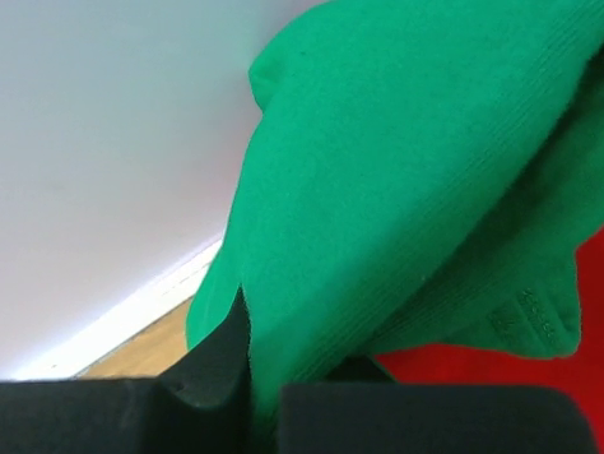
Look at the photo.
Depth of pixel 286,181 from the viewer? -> 118 mm or so.
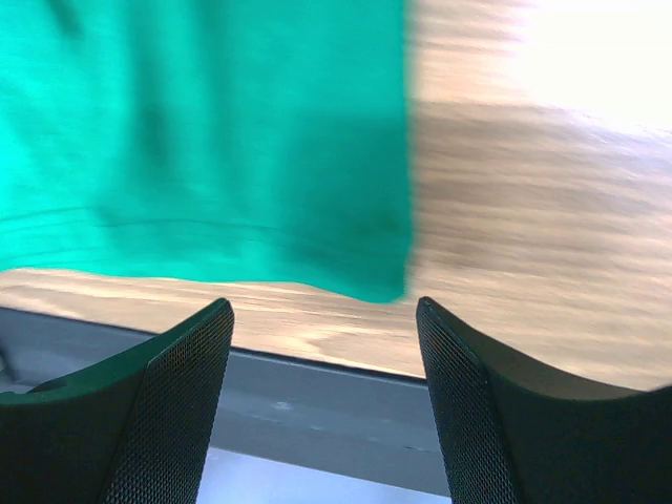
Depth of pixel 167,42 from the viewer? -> 129 mm or so.
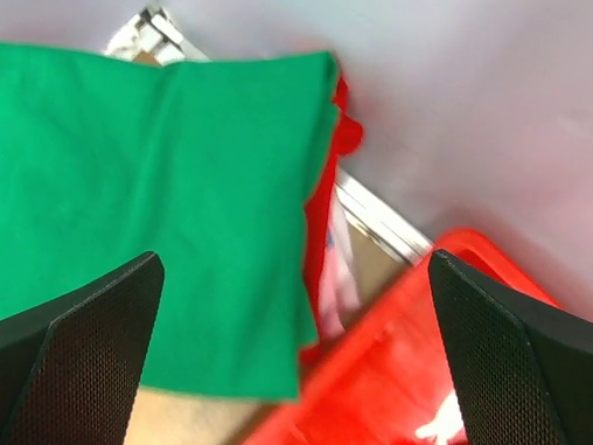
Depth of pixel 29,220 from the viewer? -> 285 mm or so.
